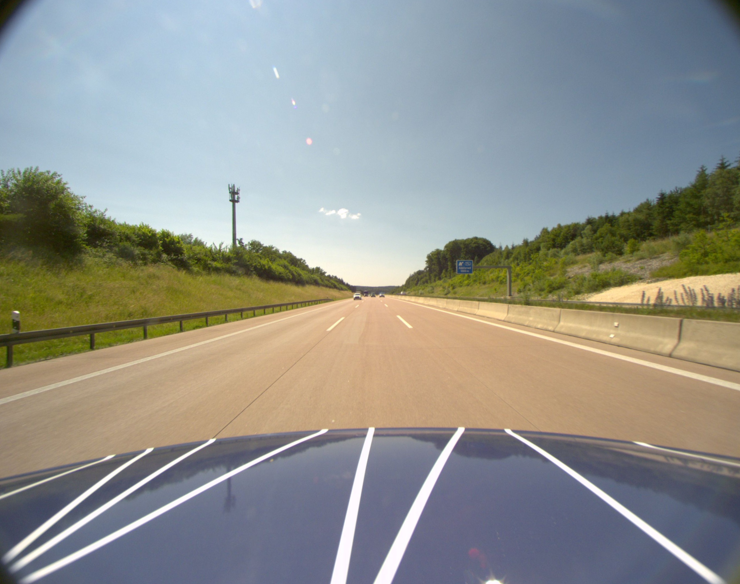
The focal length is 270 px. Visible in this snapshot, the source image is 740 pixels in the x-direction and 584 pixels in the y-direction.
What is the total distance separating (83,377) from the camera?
5.89 meters

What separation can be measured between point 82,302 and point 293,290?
132 ft

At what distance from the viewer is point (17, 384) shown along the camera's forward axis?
18.3 ft

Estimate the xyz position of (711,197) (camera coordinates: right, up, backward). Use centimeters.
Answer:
(6145, 1708, -4757)

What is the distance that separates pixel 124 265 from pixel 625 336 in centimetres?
2817

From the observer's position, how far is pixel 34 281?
1322 cm

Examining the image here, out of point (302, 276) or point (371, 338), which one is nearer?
point (371, 338)

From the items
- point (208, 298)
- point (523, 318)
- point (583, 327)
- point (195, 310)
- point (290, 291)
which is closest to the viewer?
point (583, 327)

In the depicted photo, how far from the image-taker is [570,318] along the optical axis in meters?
8.49

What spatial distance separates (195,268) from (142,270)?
9383 millimetres

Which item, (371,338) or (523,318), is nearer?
(371,338)

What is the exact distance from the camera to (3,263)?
12.8 m

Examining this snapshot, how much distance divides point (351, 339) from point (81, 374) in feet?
22.5

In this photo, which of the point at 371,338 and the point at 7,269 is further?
the point at 7,269

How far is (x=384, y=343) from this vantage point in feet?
28.1

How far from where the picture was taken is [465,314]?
1766 centimetres

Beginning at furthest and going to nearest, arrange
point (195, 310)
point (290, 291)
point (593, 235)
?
point (593, 235) → point (290, 291) → point (195, 310)

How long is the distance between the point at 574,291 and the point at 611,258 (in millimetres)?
14659

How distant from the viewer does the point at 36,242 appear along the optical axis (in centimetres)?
1714

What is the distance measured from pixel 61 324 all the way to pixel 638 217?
98.0m

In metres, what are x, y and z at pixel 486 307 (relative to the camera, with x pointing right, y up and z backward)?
(6.57, -0.88, -14.86)

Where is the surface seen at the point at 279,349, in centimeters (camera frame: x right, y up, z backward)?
(-282, -177, -821)

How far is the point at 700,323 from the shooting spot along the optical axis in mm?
5491
